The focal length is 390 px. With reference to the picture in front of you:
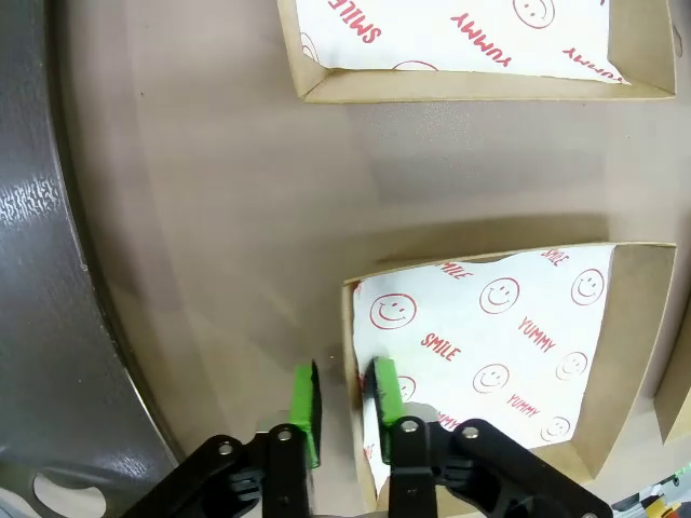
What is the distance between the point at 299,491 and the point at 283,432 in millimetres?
23

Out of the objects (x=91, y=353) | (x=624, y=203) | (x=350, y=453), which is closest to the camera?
(x=624, y=203)

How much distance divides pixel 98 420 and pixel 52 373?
1.45 inches

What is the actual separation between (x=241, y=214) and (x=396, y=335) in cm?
7.4

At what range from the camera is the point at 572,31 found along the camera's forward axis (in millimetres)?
111

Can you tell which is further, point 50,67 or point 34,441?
point 34,441

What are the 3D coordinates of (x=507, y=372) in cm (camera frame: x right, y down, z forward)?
(7.7, 5.1, 16.8)

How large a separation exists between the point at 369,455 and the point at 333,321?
0.062 m

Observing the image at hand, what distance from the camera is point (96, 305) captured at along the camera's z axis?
14.8 cm

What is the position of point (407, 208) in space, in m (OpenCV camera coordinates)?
(0.023, -0.020, 0.139)

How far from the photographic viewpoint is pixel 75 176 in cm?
13.0

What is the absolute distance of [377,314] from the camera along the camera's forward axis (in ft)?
0.463

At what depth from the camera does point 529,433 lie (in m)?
0.185

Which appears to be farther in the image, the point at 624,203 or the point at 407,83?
the point at 624,203

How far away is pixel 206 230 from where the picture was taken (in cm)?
14.1

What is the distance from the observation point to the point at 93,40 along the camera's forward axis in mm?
110

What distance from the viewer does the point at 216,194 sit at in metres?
0.136

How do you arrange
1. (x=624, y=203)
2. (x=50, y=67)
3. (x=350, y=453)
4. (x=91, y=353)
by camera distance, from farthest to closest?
(x=350, y=453)
(x=91, y=353)
(x=624, y=203)
(x=50, y=67)

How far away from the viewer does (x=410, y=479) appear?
0.274 ft

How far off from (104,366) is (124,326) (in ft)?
0.094

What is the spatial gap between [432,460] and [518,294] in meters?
0.085

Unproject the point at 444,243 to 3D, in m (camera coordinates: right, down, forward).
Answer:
(0.037, -0.008, 0.144)
